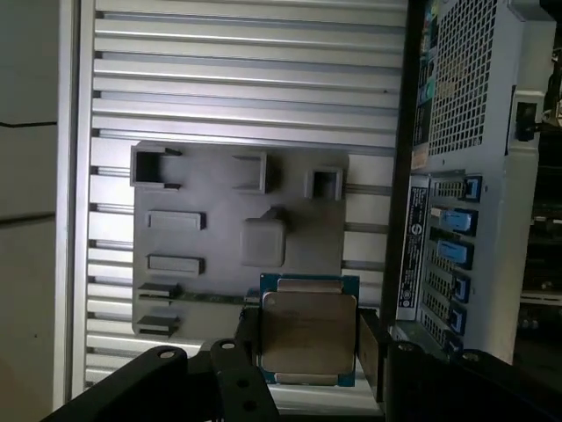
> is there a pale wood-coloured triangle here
No
